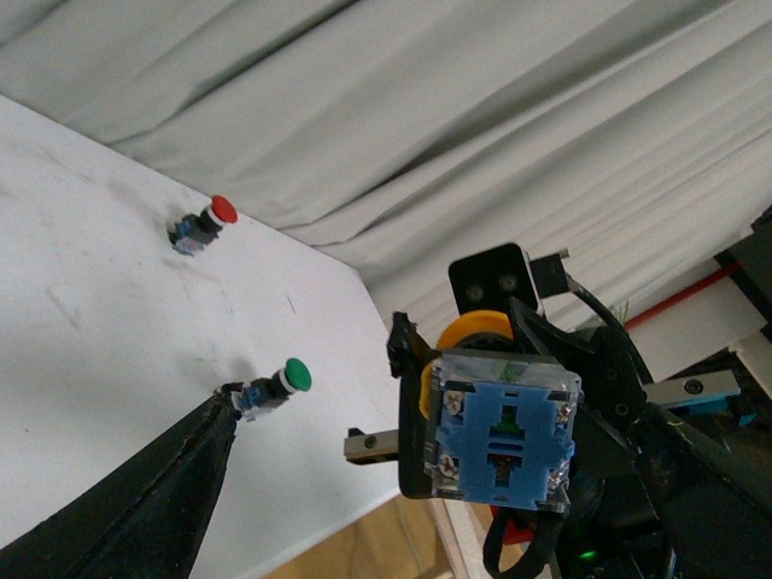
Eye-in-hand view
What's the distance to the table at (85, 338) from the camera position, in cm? 38.7 cm
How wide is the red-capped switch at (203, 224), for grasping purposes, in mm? 37 mm
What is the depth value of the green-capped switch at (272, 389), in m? 0.493 m
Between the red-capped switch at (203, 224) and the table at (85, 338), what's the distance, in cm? 20.1 cm
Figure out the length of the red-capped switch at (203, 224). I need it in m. 0.083 m
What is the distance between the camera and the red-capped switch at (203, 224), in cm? 54.7 cm
